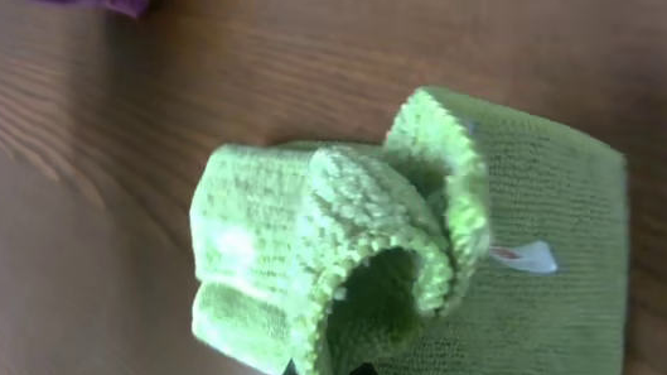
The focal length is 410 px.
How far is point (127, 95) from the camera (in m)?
0.288
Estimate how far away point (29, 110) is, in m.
0.346
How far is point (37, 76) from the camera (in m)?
0.349
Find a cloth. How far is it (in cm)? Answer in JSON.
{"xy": [346, 231], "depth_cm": 7.4}
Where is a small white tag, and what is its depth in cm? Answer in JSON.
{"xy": [527, 258], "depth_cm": 12.2}
